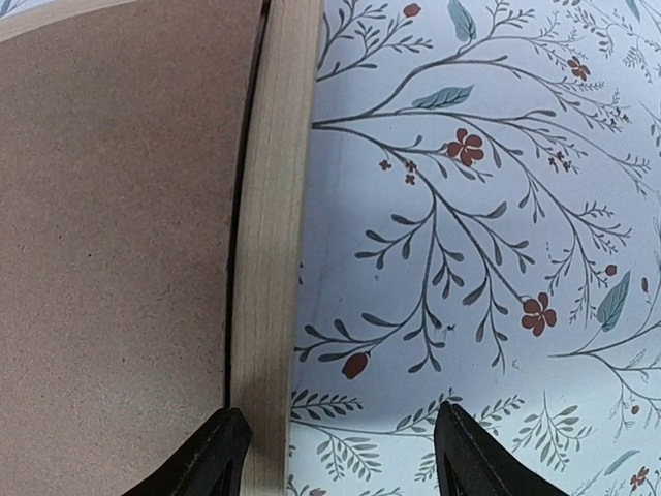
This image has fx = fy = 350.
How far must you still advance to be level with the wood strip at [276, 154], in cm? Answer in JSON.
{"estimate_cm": 4.6}
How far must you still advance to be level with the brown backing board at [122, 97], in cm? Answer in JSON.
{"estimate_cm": 7.1}
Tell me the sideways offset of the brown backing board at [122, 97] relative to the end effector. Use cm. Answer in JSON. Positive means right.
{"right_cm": -8.7}
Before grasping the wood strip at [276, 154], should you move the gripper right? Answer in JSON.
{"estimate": false}
